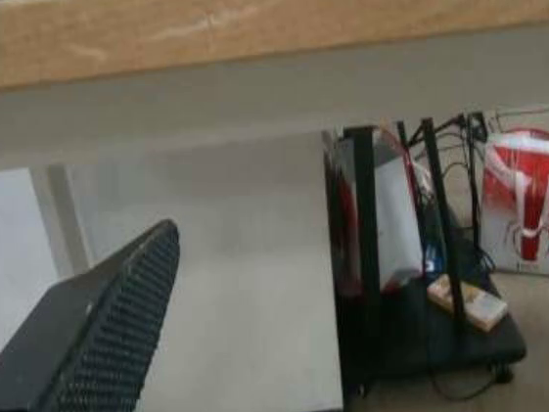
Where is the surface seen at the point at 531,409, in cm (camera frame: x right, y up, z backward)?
(54.9, -32.7, -96.6)

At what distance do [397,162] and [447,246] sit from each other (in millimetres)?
188

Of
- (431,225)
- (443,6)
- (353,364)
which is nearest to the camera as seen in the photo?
(443,6)

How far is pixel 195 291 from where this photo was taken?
94.3 centimetres

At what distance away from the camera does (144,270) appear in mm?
99

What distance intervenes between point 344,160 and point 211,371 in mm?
479

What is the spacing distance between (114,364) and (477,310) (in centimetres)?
113.1

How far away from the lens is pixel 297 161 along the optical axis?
857 millimetres

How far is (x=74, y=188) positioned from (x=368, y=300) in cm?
62.0

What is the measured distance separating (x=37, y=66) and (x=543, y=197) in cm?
135.1

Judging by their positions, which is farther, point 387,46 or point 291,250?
point 291,250

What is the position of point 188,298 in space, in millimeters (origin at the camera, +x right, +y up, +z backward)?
(-160, -133, -948)

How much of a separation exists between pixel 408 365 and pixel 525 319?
395 mm

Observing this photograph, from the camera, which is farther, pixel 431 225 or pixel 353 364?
pixel 431 225

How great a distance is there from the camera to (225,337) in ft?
3.179

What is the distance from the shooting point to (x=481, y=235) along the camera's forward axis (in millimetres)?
1371

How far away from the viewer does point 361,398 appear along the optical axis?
108.7cm

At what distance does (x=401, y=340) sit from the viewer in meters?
1.094

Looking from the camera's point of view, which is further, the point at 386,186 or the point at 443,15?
the point at 386,186

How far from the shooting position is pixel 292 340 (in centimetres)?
96.3

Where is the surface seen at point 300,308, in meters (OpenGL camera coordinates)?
(0.056, -0.151, -0.943)

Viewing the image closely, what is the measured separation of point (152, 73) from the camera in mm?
165

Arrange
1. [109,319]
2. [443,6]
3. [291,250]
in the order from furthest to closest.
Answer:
[291,250] > [443,6] > [109,319]
